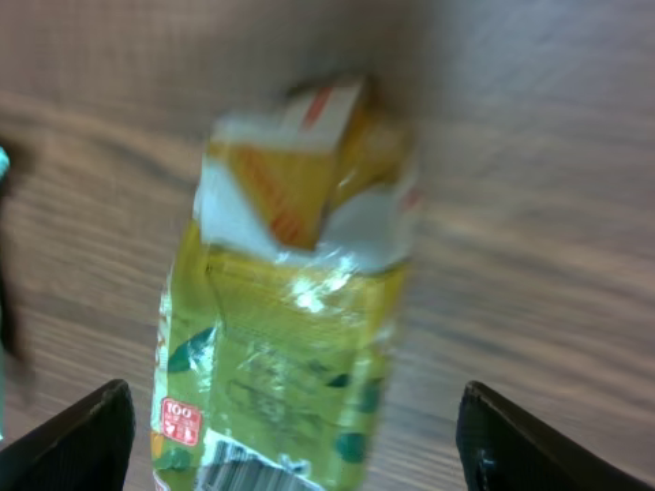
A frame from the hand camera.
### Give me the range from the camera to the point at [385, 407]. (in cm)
Depth: 15.9 cm.

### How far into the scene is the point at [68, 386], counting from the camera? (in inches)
About 7.0 in from the camera.

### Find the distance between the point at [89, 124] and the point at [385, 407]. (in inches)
About 5.4 in, straight-line.

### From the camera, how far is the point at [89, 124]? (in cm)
Estimated at 13.5 cm.

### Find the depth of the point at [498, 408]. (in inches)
3.2 in.

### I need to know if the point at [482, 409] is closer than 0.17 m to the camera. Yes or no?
Yes

